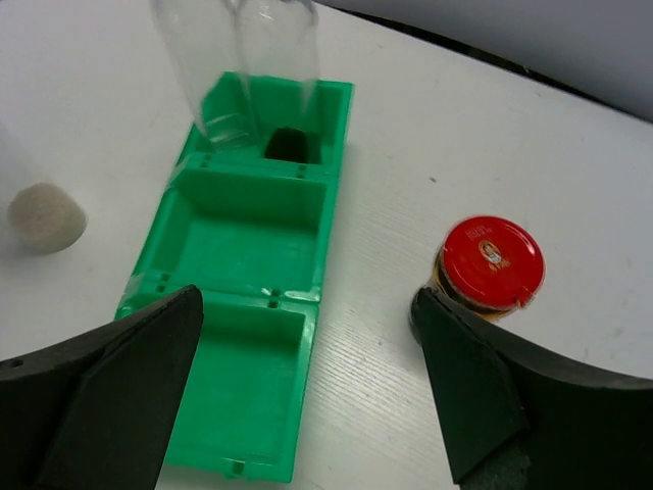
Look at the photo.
Q1. Estimate the left/right move needed to align the gripper with the red-lidded jar at (488, 265).
Options: left by 11.0 centimeters | right by 11.0 centimeters
A1. right by 11.0 centimeters

Q2. Estimate the left/right move needed to align the gripper with the green tray at (241, 229).
Options: left by 8.5 centimeters | right by 8.5 centimeters
A2. left by 8.5 centimeters

Q3. If the hand keeps moving straight where it points, how far until the fingertips are level with the red-lidded jar at (488, 265)?
Options: 7.4 centimeters | 3.5 centimeters
A3. 7.4 centimeters

Q4. Given the gripper's current pointing direction, how far ahead of the fingertips is the green tray at (241, 229)?
Options: 20.2 centimeters | 9.3 centimeters
A4. 20.2 centimeters

